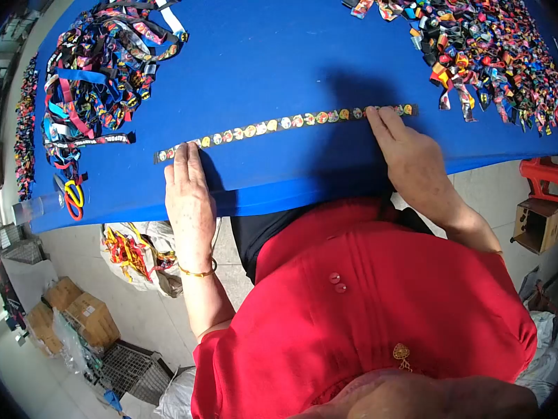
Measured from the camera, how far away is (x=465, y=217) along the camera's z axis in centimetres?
21.6

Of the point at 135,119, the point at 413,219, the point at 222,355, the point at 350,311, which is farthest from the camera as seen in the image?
the point at 413,219

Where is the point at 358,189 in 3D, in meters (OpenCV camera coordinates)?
(0.151, -0.038, 0.385)

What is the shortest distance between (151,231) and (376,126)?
104.9cm

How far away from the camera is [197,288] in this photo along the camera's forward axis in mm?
318

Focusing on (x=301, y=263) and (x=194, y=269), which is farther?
(x=194, y=269)

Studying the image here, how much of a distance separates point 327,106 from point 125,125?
0.378 metres

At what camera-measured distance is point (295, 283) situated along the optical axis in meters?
0.227

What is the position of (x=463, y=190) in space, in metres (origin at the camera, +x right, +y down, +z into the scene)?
(1.162, -0.109, 0.975)

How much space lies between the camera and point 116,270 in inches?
43.59

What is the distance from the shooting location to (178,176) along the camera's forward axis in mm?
275

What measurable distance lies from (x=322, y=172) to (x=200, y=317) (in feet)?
1.093

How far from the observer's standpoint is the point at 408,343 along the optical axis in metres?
0.140

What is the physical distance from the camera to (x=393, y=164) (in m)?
0.234

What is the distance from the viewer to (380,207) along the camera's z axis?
0.365 metres

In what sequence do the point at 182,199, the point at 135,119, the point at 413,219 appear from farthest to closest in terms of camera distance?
1. the point at 413,219
2. the point at 135,119
3. the point at 182,199

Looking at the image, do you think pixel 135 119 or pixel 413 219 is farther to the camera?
pixel 413 219

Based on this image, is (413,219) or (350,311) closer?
(350,311)

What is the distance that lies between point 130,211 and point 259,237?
280 mm

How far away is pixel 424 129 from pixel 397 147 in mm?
121

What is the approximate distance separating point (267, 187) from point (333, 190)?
0.120 metres

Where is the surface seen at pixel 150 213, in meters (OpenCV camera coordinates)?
(-0.247, 0.009, 0.360)

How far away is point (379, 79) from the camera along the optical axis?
25.9cm
